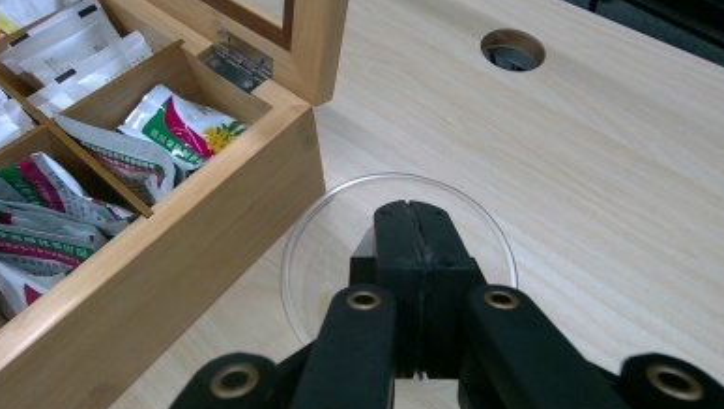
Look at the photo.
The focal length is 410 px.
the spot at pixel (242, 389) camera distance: 2.2 inches.
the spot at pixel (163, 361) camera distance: 7.9 inches.
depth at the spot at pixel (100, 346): 6.3 inches.
